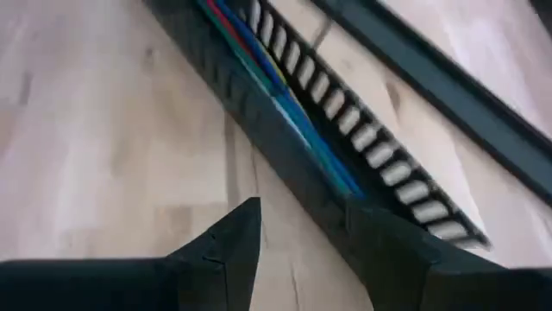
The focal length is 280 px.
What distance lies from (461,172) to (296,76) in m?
0.144

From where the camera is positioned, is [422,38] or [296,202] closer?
[296,202]

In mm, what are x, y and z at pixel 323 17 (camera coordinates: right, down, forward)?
(42, -127, 253)

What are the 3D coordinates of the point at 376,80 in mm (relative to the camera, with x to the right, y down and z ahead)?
(83, -64, 233)

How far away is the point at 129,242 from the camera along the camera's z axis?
0.488 ft

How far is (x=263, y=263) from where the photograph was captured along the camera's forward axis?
6.20 inches

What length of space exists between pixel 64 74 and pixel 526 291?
0.778 feet

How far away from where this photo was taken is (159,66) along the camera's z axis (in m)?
0.198

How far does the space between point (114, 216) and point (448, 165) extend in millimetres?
229

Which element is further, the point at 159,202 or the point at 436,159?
the point at 436,159

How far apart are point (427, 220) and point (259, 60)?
0.152m

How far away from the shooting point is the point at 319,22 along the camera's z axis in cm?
24.9

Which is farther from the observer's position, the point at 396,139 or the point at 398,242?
the point at 396,139

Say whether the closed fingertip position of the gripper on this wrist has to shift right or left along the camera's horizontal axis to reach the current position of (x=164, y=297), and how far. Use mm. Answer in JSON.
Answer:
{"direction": "left", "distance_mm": 25}

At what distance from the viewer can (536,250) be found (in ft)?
0.636

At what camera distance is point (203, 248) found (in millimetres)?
64

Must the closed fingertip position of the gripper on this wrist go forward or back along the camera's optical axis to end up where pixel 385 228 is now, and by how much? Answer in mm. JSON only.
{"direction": "back", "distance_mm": 33}

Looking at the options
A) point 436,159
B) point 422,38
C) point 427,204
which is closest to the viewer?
point 427,204

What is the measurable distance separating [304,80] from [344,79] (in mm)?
45

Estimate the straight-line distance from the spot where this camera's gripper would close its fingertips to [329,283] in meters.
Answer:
0.076

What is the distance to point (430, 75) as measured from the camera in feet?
0.802

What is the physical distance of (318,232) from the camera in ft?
0.560

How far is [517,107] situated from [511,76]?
38 millimetres

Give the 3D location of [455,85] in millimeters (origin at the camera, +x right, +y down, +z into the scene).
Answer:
(158, -63, 245)

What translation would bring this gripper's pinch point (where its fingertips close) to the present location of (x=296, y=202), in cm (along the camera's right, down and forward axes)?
(0.1, 1.0, 6.7)

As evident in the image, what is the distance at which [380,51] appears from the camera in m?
0.246

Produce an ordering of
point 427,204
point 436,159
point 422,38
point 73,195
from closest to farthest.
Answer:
point 73,195 < point 427,204 < point 436,159 < point 422,38
